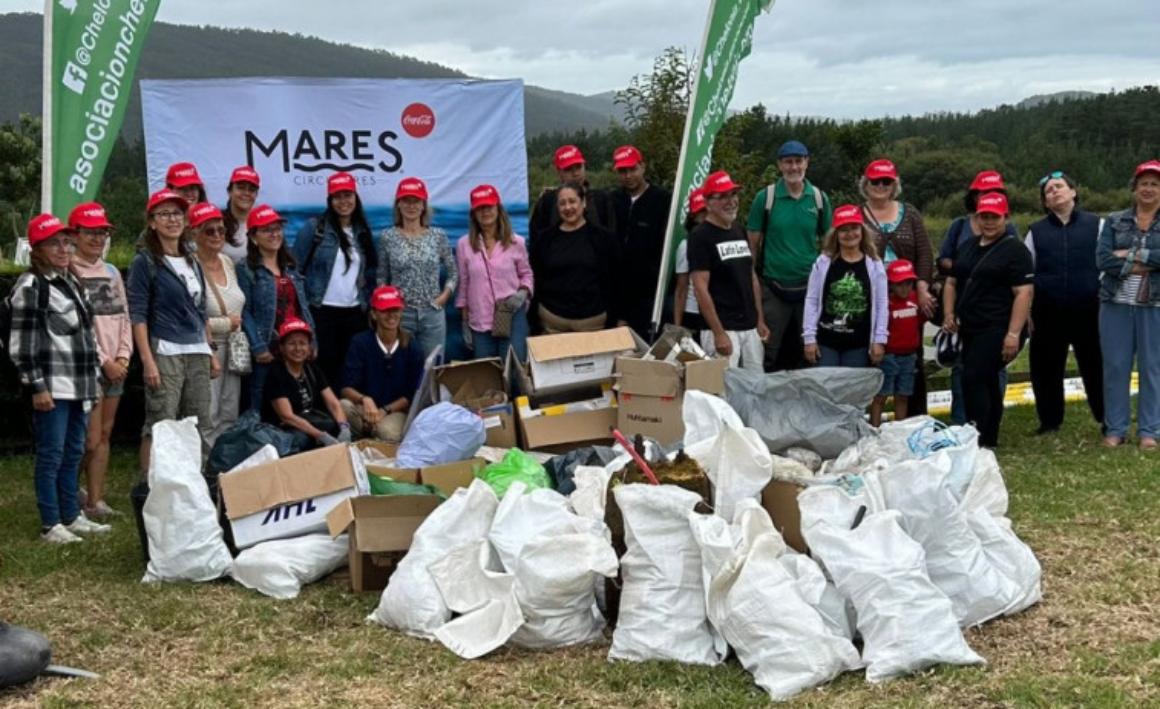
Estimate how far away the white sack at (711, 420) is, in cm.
497.3
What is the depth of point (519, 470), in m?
5.117
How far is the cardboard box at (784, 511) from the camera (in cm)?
455.5
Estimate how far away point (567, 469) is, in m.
5.297
